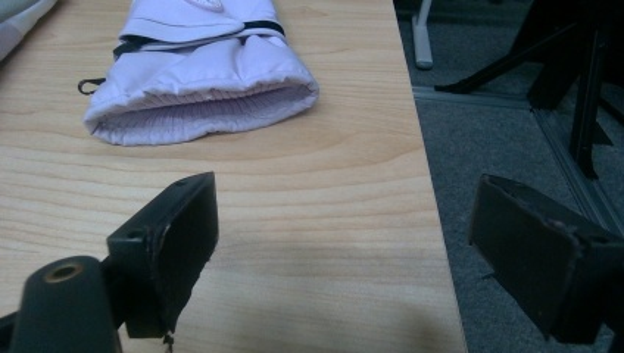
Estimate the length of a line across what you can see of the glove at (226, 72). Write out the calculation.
Actual size ≈ 10.8 cm
Opposite edges: (108, 72), (309, 72)
Size in the image = 309 − 108 = 201 px
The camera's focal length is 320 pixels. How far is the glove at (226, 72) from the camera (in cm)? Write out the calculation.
Distance = focal length × actual size ÷ size in the image = 320 × 10.8 ÷ 201 = 17.2 cm
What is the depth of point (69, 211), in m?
0.143
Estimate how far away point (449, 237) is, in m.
0.855
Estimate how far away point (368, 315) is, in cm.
11.2
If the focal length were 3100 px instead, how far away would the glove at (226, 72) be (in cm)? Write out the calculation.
Distance = focal length × actual size ÷ size in the image = 3100 × 10.8 ÷ 201 = 166.6 cm
